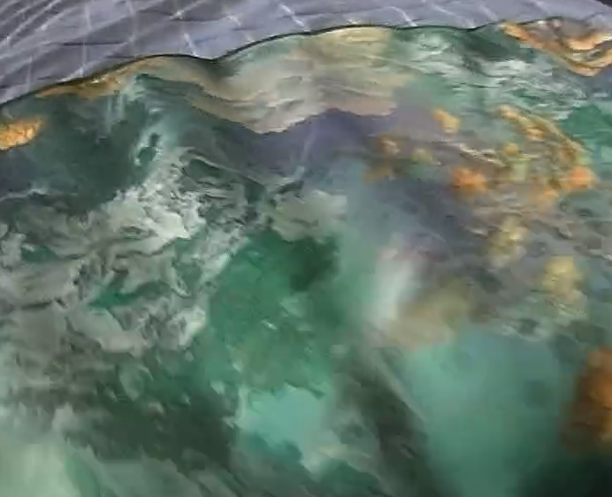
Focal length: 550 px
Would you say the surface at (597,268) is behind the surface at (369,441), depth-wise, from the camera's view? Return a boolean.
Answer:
True
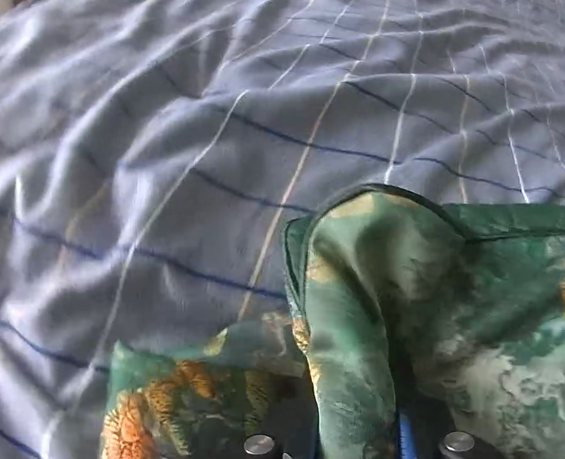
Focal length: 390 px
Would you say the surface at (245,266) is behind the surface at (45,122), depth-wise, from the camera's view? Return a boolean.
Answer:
False
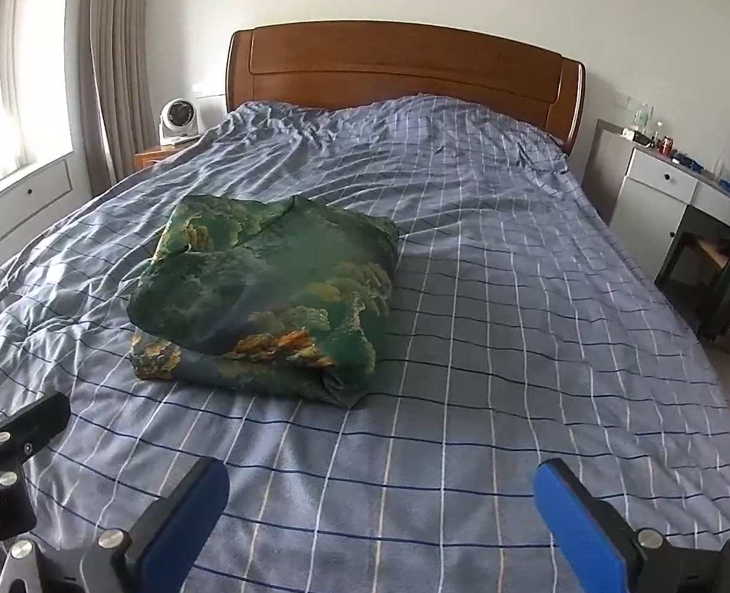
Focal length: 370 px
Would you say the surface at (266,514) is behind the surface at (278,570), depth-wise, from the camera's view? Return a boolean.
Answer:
True
